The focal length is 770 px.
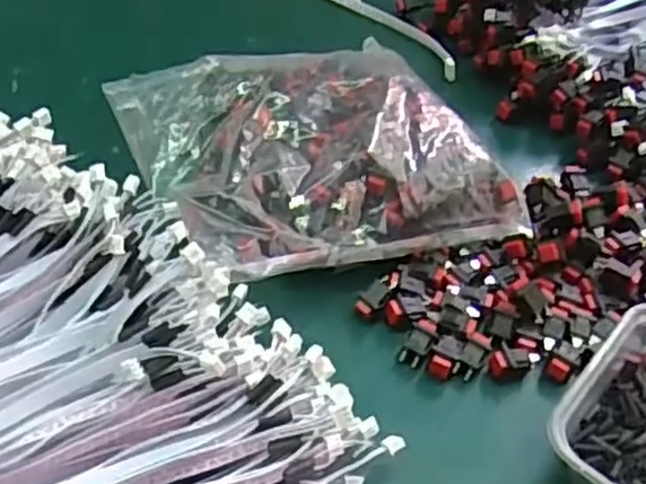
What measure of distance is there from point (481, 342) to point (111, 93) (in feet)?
0.887

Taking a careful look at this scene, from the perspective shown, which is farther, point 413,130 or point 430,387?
point 413,130

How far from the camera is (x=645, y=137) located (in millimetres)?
497

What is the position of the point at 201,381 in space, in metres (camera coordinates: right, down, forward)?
(-0.053, 0.061, 0.337)

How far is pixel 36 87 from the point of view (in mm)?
500

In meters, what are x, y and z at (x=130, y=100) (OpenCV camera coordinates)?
(-0.118, -0.087, 0.472)

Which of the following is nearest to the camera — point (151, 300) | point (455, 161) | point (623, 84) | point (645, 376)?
point (151, 300)

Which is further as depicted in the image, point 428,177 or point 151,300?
point 428,177

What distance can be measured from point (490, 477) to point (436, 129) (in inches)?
7.57

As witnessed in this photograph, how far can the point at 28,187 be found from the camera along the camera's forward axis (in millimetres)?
368

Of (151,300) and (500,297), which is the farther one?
(500,297)

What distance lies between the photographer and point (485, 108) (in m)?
0.548

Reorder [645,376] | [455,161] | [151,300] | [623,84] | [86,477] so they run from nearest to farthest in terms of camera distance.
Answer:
[86,477] < [151,300] < [645,376] < [455,161] < [623,84]

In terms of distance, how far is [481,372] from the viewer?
389 mm

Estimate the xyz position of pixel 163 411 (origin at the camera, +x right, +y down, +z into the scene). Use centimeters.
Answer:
(-6.9, 7.3, 32.9)

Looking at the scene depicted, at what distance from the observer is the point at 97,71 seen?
1.703 ft

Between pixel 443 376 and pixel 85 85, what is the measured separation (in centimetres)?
30.3

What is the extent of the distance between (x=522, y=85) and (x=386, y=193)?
0.178 metres

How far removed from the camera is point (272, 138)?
421mm

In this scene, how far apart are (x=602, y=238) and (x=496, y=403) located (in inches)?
4.89

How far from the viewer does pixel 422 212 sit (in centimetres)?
41.5

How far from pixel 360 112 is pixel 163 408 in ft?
0.675

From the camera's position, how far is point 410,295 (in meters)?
0.409
